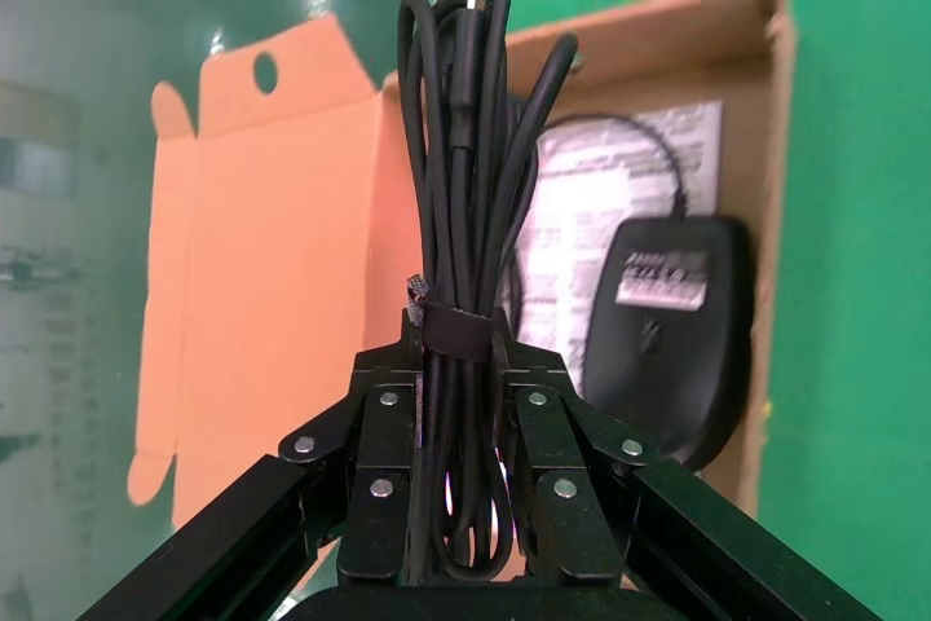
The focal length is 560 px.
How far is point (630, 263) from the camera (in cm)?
23.6
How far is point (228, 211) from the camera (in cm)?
42.5
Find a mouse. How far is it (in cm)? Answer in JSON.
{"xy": [669, 335], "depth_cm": 22.5}
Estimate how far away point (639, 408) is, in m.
0.23
